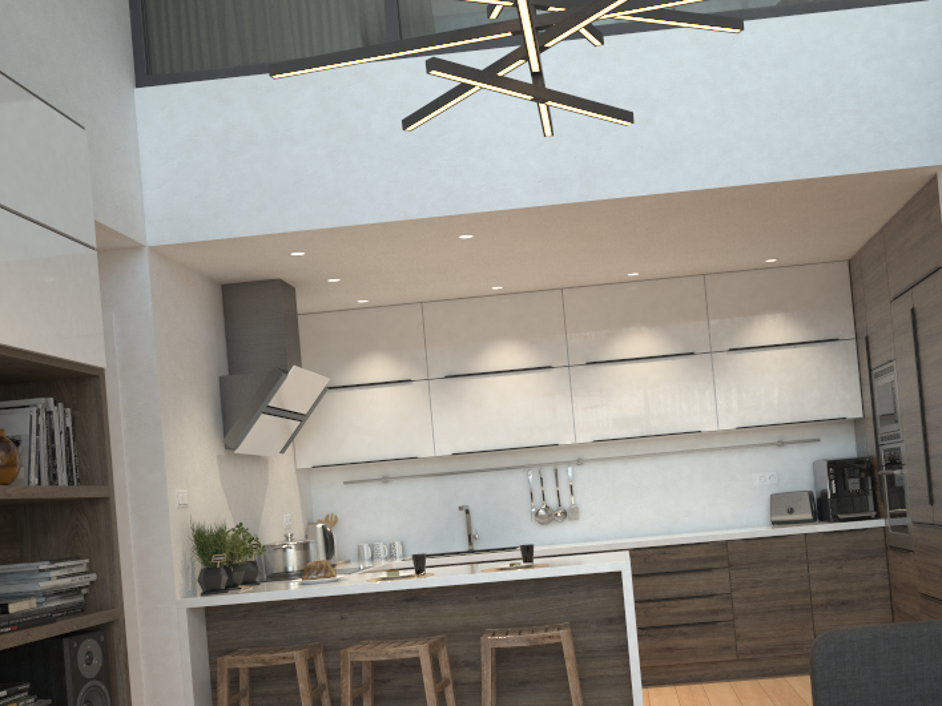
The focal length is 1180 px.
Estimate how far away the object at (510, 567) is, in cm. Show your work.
Opposite edges: (481, 569), (547, 565)
Physical size ~ 29.5 cm
Size in pixels = sqrt((547 - 481)**2 + (569 - 565)**2) = 66 px
Depth = focal length * physical size / size in pixels = 1180 * 29.5 / 66 = 527.4 cm
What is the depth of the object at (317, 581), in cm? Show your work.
Opposite edges: (292, 581), (350, 579)
Physical size ~ 26.9 cm
Size in pixels = sqrt((350 - 292)**2 + (581 - 579)**2) = 58 px
Depth = focal length * physical size / size in pixels = 1180 * 26.9 / 58 = 547.3 cm
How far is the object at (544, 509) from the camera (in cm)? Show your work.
Opposite edges: (552, 466), (552, 522)
Physical size ~ 35.1 cm
Size in pixels = 522 - 466 = 56 px
Depth = focal length * physical size / size in pixels = 1180 * 35.1 / 56 = 739.6 cm
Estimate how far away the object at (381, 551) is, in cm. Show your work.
Opposite edges: (357, 554), (403, 549)
Physical size ~ 29.3 cm
Size in pixels = sqrt((403 - 357)**2 + (554 - 549)**2) = 46 px
Depth = focal length * physical size / size in pixels = 1180 * 29.3 / 46 = 751.6 cm
